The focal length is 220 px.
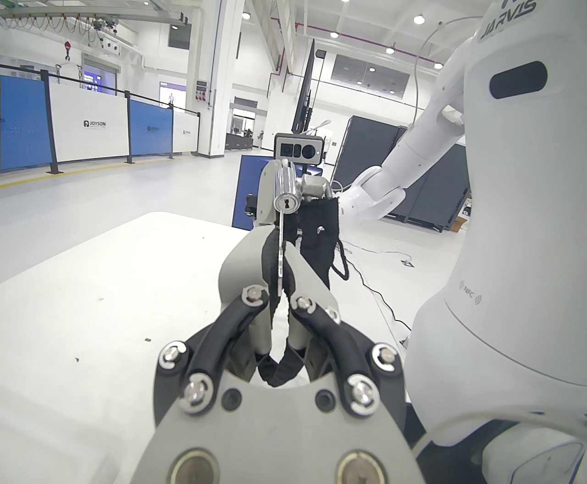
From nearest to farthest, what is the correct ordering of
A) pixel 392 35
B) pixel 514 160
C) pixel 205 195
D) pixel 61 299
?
pixel 514 160, pixel 61 299, pixel 205 195, pixel 392 35

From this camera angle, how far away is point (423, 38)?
4.442 m

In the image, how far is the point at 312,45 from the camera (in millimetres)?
1901

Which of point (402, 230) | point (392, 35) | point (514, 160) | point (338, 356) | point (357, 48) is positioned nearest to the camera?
point (338, 356)

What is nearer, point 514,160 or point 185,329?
point 514,160

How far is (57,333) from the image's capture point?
29.9 centimetres

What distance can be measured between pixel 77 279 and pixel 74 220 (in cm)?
190.3

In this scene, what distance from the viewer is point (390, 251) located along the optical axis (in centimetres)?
273.2

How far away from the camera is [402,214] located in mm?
4253

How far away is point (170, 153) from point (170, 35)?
3.073 metres

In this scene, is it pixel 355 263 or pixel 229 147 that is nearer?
pixel 355 263

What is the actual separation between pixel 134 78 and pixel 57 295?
672.2 cm

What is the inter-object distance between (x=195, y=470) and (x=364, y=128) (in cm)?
429.2

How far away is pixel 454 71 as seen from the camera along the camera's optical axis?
315mm

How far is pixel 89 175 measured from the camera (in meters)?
2.778

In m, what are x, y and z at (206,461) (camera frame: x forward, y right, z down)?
(0.047, -0.017, 0.049)

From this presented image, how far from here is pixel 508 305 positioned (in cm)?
21.5

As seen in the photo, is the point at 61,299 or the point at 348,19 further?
the point at 348,19

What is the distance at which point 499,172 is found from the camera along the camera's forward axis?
223 millimetres

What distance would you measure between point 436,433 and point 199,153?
636.8cm

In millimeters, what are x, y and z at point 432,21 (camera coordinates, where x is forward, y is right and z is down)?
(3857, 3000, -4402)

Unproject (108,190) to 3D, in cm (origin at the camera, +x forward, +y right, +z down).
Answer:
(246.7, -199.2, -63.6)

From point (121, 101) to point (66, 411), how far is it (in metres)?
4.482
